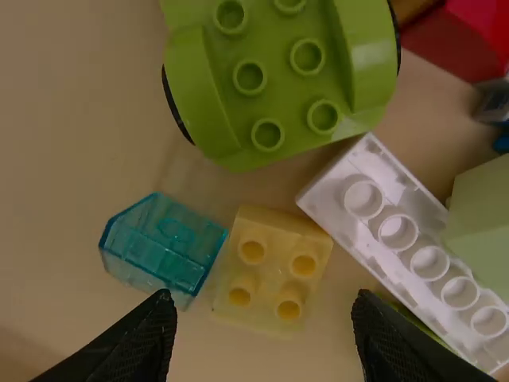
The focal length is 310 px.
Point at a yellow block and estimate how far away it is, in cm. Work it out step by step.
Position in the image: (267, 272)
Opposite edges: (247, 325), (289, 214)
Span in the image = √((289 − 247)² + (325 − 214)²) = 119 px
Actual span ≈ 4.1 cm
Distance from the camera = focal length × actual span / span in the image = 310 × 4.1 / 119 = 10.7 cm
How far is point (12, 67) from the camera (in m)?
0.110
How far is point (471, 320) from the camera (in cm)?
10.6
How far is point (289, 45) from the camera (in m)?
0.082
